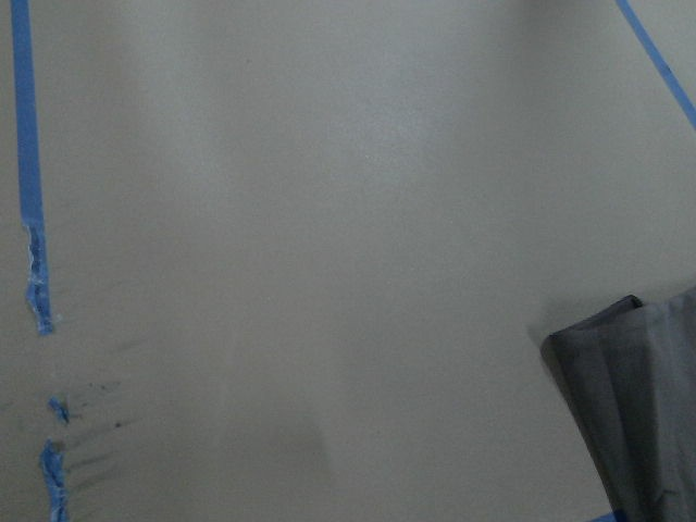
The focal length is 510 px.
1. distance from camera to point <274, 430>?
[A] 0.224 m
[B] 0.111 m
A
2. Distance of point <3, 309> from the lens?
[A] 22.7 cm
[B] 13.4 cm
A
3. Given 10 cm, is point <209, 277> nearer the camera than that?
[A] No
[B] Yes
A
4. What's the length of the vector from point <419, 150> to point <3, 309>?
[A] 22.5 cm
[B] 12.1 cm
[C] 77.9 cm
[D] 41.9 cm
A
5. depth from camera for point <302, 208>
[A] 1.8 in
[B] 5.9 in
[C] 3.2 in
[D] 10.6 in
D
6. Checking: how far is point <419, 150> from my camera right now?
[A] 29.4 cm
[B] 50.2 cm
A
